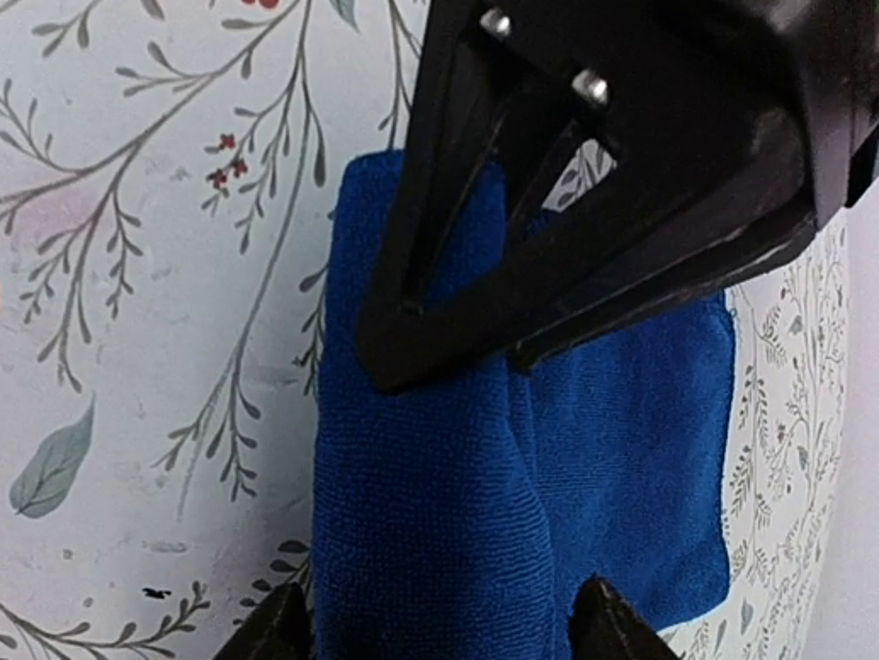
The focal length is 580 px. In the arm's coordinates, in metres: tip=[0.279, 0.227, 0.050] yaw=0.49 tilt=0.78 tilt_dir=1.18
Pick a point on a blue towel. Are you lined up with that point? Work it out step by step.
Blue towel: pixel (413, 470)
Where the gripper would land, going straight down: (440, 609)
Offset right in the picture ≈ -0.002 m
Offset up in the picture ≈ 0.026 m
Picture right, in the arm's axes = (cos(yaw), sin(yaw)) = (cos(0.49), sin(0.49)) = (0.882, 0.471)
Picture up, in the arm's axes = (-sin(yaw), cos(yaw)) = (-0.471, 0.882)
Move = offset right · picture right + offset up · picture up = -0.002 · (0.882, 0.471) + 0.026 · (-0.471, 0.882) = (-0.014, 0.022) m
Target = tip + move = (0.279, 0.227) + (-0.014, 0.022) = (0.265, 0.249) m
Length of the move = √((-0.014)² + 0.022²) = 0.026 m
Lined up (within 0.02 m)? 0.026 ≥ 0.02, so no
